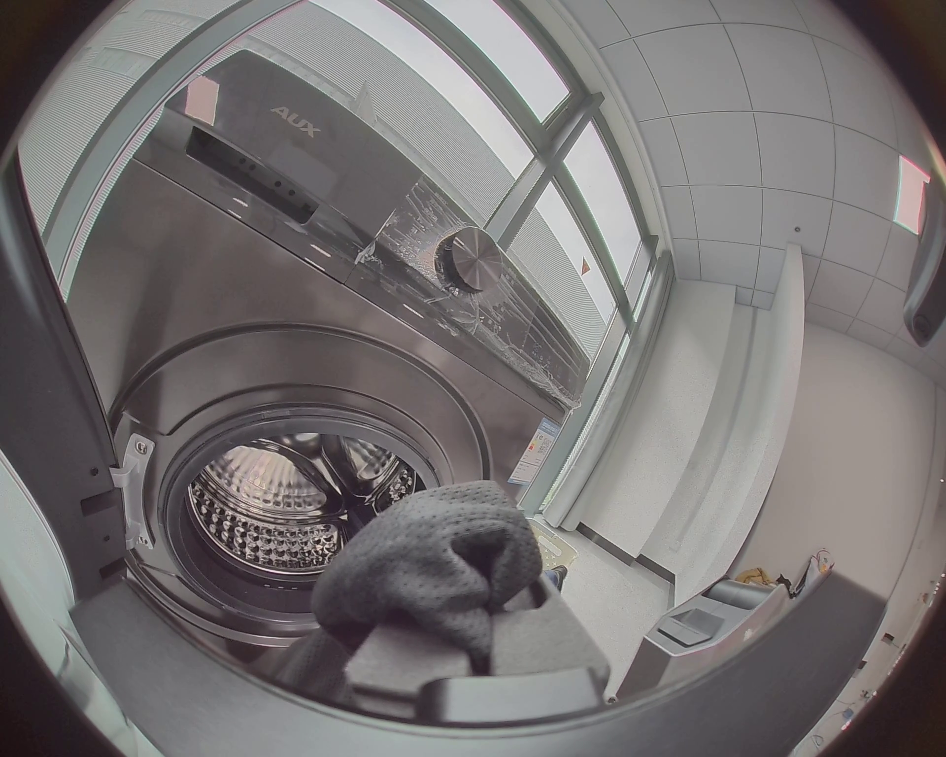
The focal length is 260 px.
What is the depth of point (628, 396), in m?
2.051
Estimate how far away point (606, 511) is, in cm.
195.2
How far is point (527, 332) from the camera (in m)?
0.291
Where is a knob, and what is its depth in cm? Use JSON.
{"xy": [471, 258], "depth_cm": 21.1}
